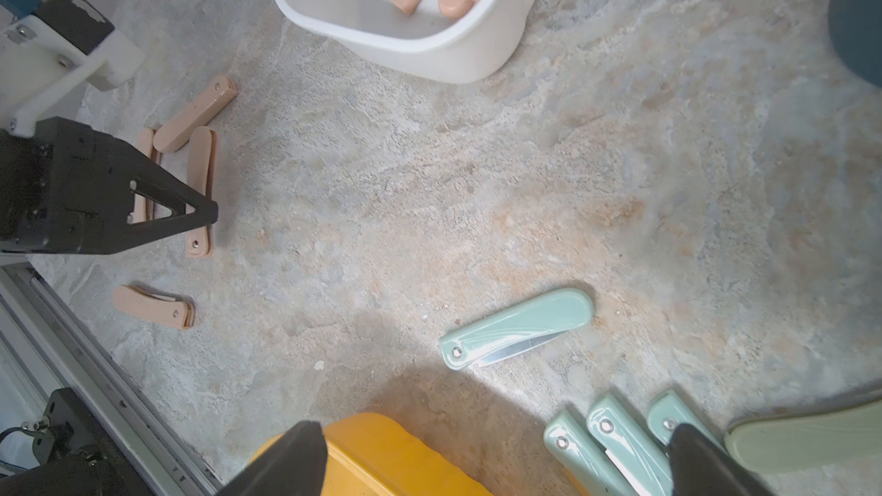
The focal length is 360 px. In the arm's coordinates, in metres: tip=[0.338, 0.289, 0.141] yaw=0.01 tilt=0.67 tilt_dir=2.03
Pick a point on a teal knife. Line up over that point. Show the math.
Teal knife: pixel (537, 320)
Spot straight below the gripper: (563, 349)
Error right in the image ≈ -0.014 m
Error up in the image ≈ 0.016 m
Image right, in the arm's axes = (cos(yaw), sin(yaw)) = (cos(0.01), sin(0.01)) = (1.000, 0.010)
Image up, in the arm's axes = (-sin(yaw), cos(yaw)) = (-0.010, 1.000)
Move = error right × image right + error up × image up = -0.014 × (1.000, 0.010) + 0.016 × (-0.010, 1.000) = (-0.014, 0.016) m
New position = tip + move = (0.338, 0.289) + (-0.014, 0.016) = (0.324, 0.305) m
Distance to move = √((-0.014)² + 0.016²) = 0.021 m
Lined up already (within 0.02 m)? 0.021 ≥ 0.02, so no
